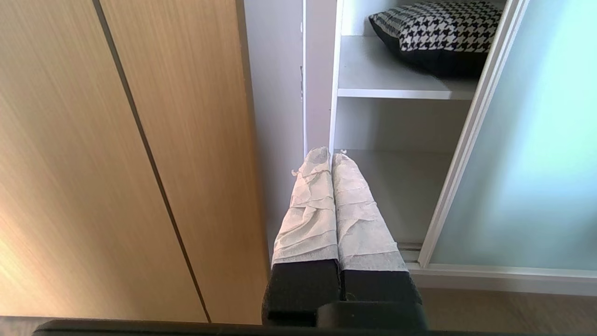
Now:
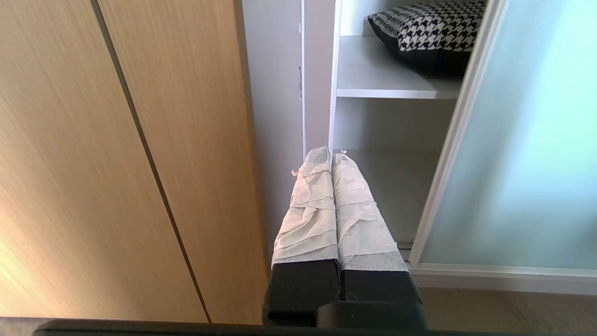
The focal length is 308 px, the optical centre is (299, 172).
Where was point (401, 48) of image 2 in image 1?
[402, 48]
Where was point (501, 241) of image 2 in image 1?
[501, 241]
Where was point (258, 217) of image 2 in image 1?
[259, 216]
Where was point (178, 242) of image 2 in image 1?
[179, 242]
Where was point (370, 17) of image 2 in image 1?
[371, 17]
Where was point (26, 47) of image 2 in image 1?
[27, 45]
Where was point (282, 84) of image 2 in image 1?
[284, 84]
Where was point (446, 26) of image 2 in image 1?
[447, 26]
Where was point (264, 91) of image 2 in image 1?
[265, 90]
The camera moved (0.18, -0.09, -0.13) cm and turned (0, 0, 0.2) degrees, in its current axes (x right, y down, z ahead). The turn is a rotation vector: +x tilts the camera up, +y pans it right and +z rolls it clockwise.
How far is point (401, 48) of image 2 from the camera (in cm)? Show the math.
Same point in image 1: (402, 48)
Lens distortion: small
With the camera's turn undone = (402, 48) rotated by (0, 0, -0.2) degrees = (402, 48)
Parallax in x = 402 - 401 = 1 px, too small to triangulate
Estimated depth ~ 58.8 cm
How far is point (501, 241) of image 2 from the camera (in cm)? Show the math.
Same point in image 1: (501, 241)
Lens distortion: small
With the camera's turn undone = (501, 241) rotated by (0, 0, -0.2) degrees = (501, 240)
Parallax in y = 240 - 241 = -1 px, too small to triangulate
Estimated depth ~ 74.3 cm
